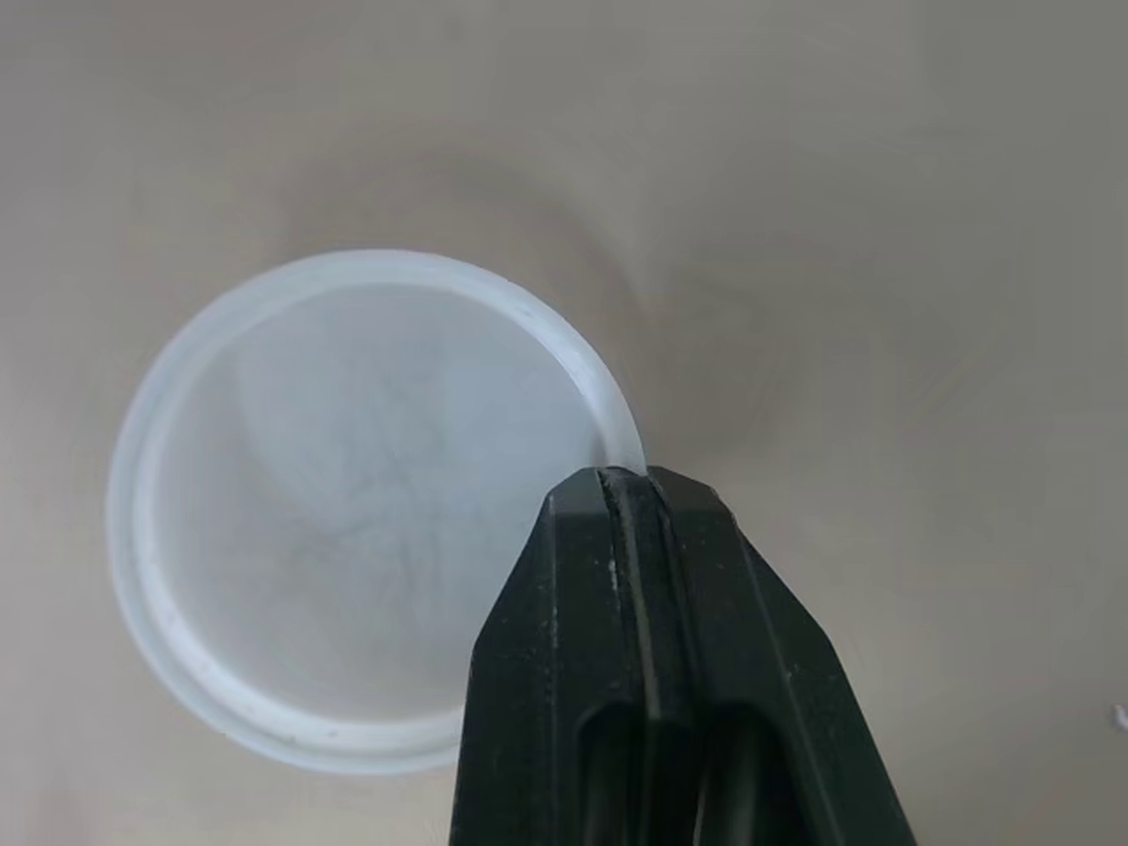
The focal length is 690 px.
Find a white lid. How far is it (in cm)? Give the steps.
Location: (342, 450)
Endpoints: (202, 717), (491, 274)
Size in the image = √((491 - 202)² + (717 - 274)²) = 529 px
Actual size ≈ 7.3 cm
Distance = focal length · actual size / size in the image = 690 · 7.3 / 529 = 9.5 cm
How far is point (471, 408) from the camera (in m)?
0.100
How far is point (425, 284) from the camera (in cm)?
9.5
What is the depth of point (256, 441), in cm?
9.7
